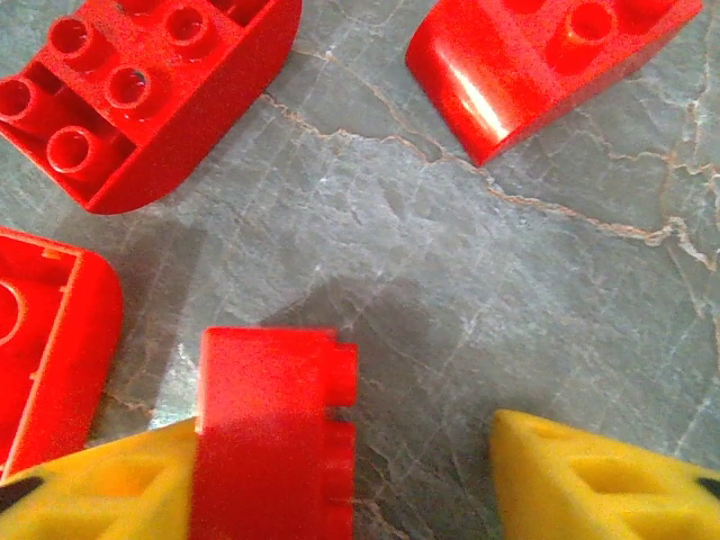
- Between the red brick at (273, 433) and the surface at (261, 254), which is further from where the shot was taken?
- The surface at (261, 254)
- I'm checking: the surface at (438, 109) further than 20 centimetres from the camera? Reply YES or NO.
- NO
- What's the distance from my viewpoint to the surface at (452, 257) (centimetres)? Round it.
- 10 centimetres
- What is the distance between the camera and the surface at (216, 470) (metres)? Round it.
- 0.07 metres
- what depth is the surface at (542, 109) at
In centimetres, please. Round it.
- 8 centimetres
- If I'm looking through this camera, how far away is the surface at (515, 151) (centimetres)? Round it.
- 10 centimetres
